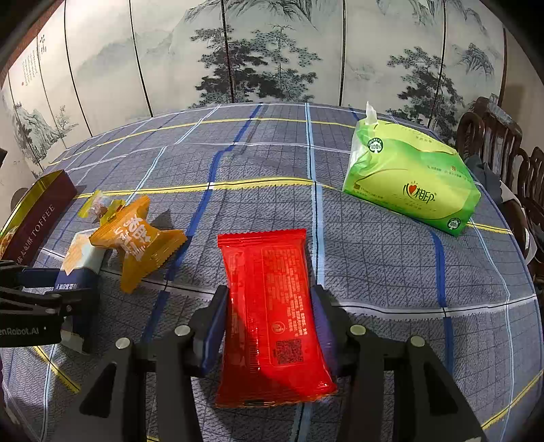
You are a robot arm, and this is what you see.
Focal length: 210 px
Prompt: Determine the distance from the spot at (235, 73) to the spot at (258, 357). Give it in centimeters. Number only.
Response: 97.2

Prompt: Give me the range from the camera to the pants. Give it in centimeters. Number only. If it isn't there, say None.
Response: None

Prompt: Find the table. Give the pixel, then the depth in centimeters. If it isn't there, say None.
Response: (238, 163), 22.2 cm

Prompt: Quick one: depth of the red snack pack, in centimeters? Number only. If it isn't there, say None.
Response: 10.1

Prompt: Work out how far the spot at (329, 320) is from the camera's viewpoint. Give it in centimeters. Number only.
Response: 8.0

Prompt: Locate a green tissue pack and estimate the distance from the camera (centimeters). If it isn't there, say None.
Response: (408, 180), 14.0 cm

